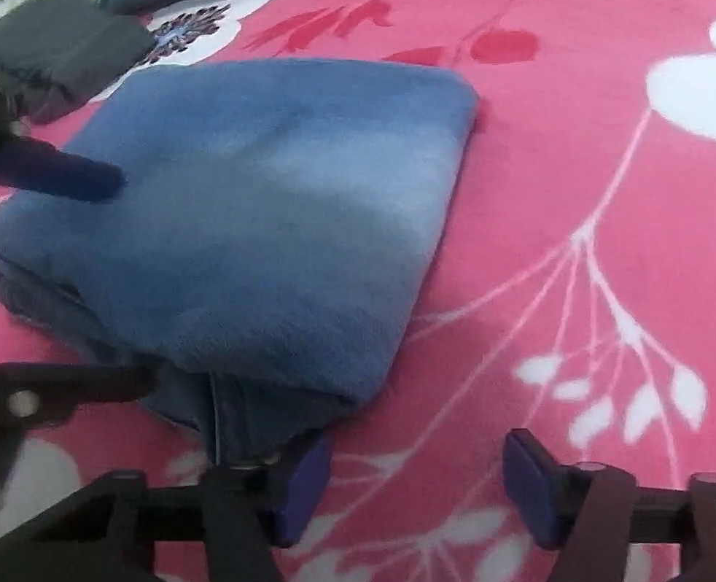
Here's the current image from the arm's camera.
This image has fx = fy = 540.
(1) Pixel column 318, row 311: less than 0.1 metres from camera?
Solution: No
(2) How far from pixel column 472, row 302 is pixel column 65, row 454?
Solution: ~19.6 centimetres
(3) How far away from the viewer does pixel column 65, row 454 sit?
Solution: ~22.1 centimetres
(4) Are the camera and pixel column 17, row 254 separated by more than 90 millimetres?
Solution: Yes
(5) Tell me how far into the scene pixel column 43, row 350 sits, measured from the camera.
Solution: ~25.8 centimetres
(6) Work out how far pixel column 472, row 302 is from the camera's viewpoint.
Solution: ~22.1 centimetres
